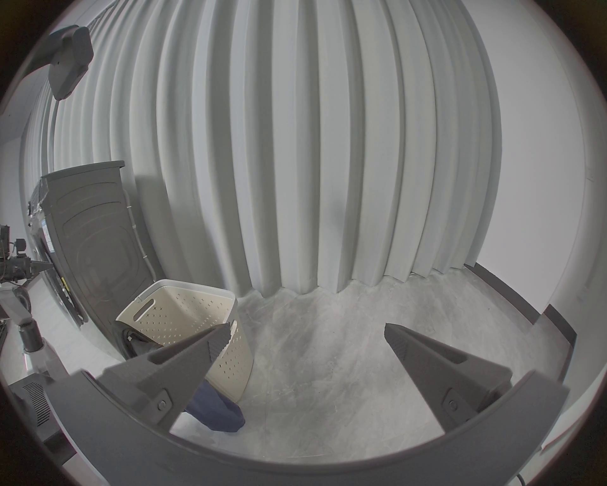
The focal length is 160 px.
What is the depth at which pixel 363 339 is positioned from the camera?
2.135ft

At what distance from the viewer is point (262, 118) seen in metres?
0.579

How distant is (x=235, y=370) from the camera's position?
15.84 inches

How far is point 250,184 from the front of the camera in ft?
2.133

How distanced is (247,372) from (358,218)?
860mm

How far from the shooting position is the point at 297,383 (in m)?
0.492

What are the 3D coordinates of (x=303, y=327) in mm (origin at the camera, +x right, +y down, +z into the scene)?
(0, 407, 736)

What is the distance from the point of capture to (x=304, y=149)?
63.0cm

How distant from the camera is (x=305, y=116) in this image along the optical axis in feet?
1.878

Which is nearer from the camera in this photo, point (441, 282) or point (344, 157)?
point (344, 157)

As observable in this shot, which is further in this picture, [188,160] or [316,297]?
[316,297]

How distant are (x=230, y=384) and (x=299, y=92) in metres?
1.055

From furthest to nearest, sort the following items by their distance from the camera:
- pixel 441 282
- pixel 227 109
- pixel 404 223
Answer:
pixel 441 282, pixel 404 223, pixel 227 109

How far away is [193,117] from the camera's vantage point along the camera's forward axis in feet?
1.839

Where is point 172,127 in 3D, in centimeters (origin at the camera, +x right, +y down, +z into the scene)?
(-59.7, -52.5, 52.2)

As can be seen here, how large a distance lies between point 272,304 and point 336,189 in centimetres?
68.9

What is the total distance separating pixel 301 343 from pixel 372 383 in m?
0.336

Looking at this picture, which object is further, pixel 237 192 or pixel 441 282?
pixel 441 282

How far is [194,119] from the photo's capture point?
56.0cm

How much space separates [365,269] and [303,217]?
50.0 centimetres

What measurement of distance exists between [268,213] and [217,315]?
485mm

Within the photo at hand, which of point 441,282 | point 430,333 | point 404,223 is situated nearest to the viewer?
point 430,333

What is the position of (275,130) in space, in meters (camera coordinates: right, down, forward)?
(-0.122, -0.492, 0.628)
